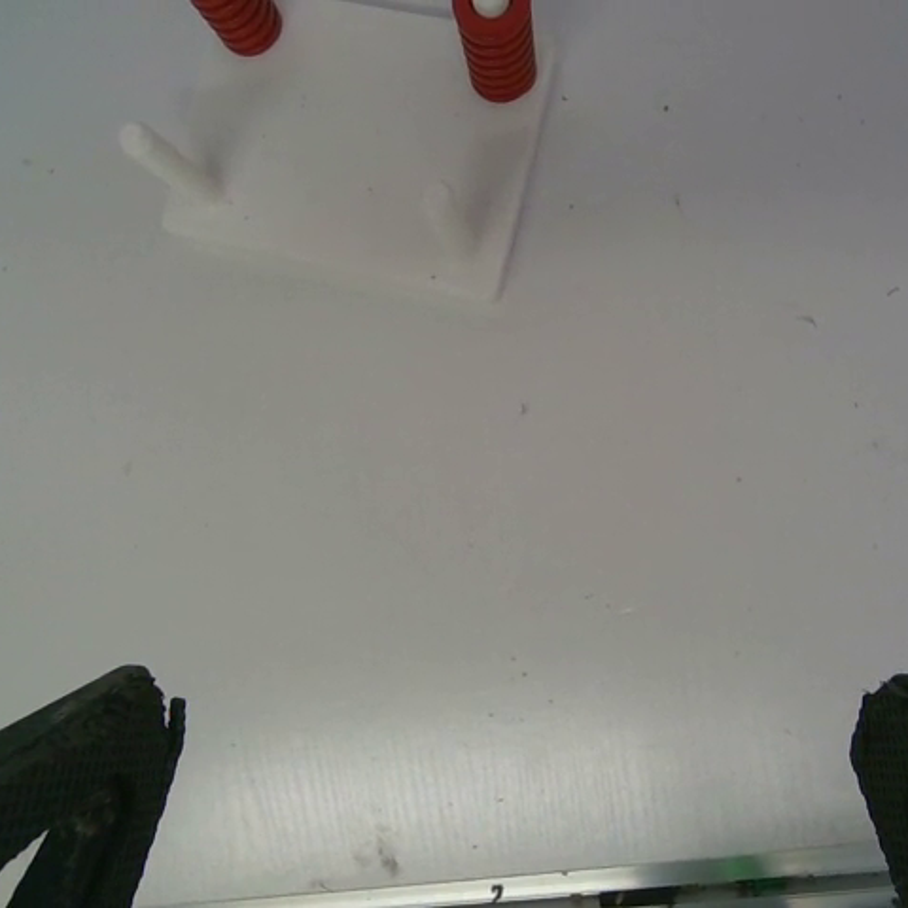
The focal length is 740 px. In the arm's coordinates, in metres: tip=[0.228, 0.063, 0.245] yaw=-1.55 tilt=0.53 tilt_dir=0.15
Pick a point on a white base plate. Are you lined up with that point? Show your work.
White base plate: at (326, 133)
Where the gripper would land: (549, 566)
Gap right in the image ~ -0.102 m
Gap up in the image ~ 0.201 m
Image right, in the arm's axes = (cos(yaw), sin(yaw)) = (cos(-1.55), sin(-1.55)) = (0.021, -1.000)
Image up, in the arm's axes = (-sin(yaw), cos(yaw)) = (1.000, 0.021)
Move = gap right * image right + gap up * image up = -0.102 * (0.021, -1.000) + 0.201 * (1.000, 0.021) = (0.199, 0.106) m
Target = tip + move = (0.228, 0.063) + (0.199, 0.106) = (0.427, 0.169) m
Length of the move = sqrt(0.199**2 + 0.106**2) = 0.225 m
Lined up (within 0.02 m)? 0.225 >= 0.02, so no
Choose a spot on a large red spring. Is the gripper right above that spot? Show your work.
Large red spring: at (498, 42)
Where the gripper would land: (549, 566)
Gap right in the image ~ -0.017 m
Gap up in the image ~ 0.209 m
Image right, in the arm's axes = (cos(yaw), sin(yaw)) = (cos(-1.55), sin(-1.55)) = (0.021, -1.000)
Image up, in the arm's axes = (-sin(yaw), cos(yaw)) = (1.000, 0.021)
Move = gap right * image right + gap up * image up = -0.017 * (0.021, -1.000) + 0.209 * (1.000, 0.021) = (0.209, 0.021) m
Target = tip + move = (0.228, 0.063) + (0.209, 0.021) = (0.437, 0.084) m
Length of the move = sqrt(0.209**2 + 0.021**2) = 0.210 m
Lined up (within 0.02 m)? 0.210 >= 0.02, so no
